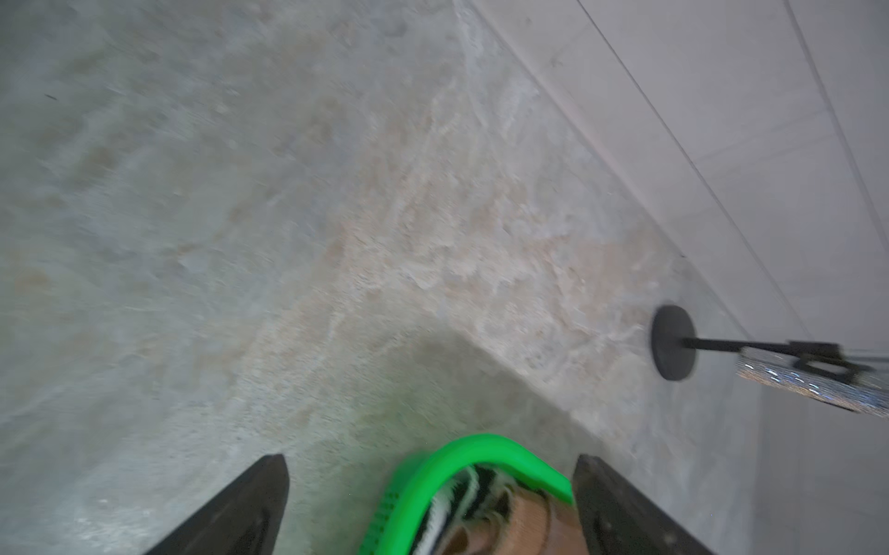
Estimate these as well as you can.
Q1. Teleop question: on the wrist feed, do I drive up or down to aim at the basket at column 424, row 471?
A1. Down

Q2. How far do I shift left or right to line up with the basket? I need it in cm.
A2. Left by 0.8 centimetres

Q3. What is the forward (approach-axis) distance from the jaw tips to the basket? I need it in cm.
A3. 7.3 centimetres

